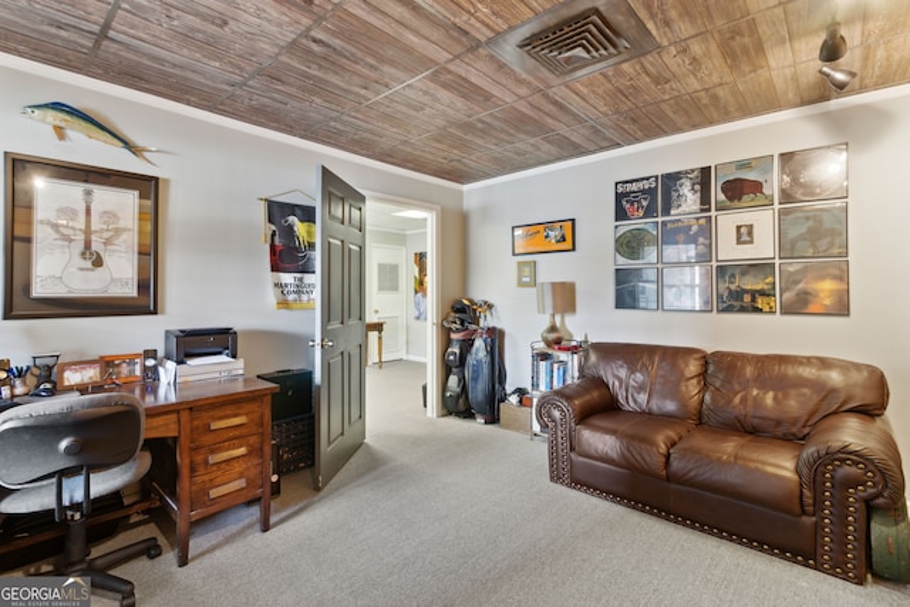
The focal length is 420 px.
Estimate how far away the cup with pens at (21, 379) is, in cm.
206.1
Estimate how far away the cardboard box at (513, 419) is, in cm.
396.5
